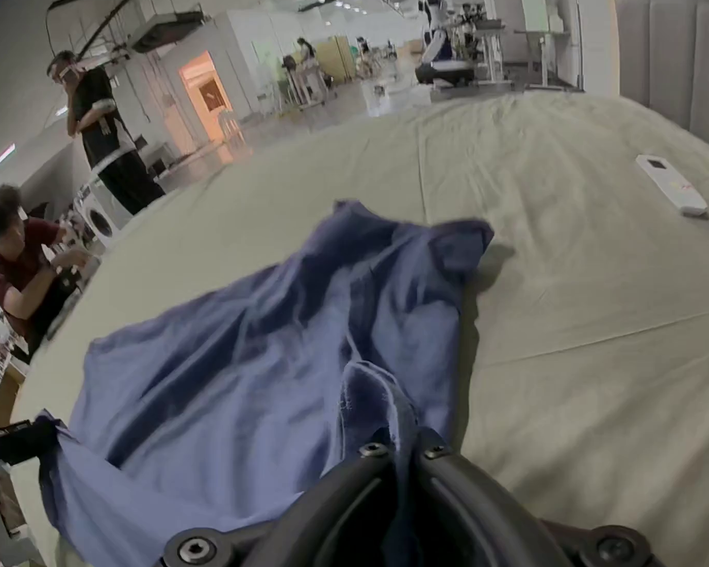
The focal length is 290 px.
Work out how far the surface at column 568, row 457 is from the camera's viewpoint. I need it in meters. 0.109m
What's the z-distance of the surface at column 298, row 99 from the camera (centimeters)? 511.2cm
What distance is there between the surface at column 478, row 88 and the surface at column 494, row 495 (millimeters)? 3756mm
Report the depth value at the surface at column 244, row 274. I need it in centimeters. 34.4cm
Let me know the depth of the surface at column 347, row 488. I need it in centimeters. 6.9cm
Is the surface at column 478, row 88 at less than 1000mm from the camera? No
